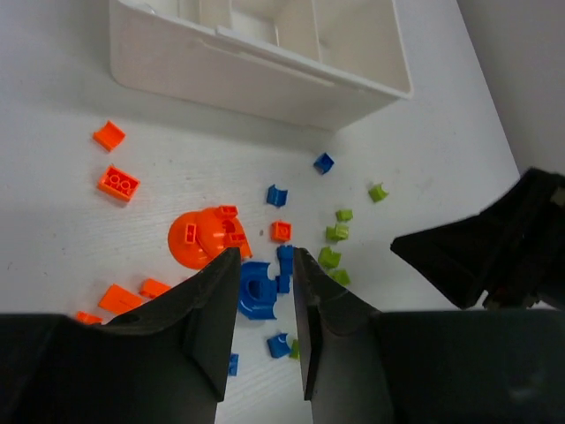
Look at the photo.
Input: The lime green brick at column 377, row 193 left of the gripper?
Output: No.
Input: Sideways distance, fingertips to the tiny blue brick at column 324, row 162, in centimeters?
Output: Right by 4.8 centimeters.
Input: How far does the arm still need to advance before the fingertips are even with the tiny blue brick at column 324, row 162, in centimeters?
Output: 18.9 centimeters.
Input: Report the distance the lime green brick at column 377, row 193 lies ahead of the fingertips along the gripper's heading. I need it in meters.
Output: 0.186 meters.
